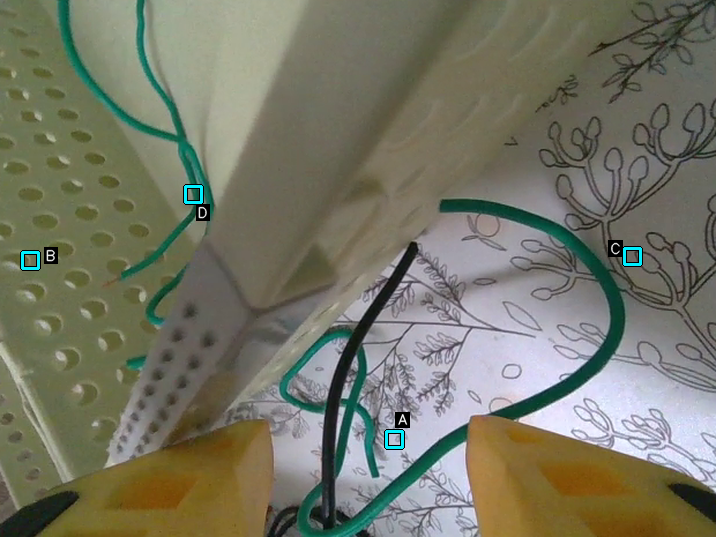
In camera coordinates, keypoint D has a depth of 0.20 metres.
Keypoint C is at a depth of 0.10 metres.
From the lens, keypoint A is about 0.16 metres away.
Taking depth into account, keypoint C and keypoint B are 0.20 metres apart.
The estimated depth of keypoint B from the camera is 0.18 metres.
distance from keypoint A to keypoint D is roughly 0.13 metres
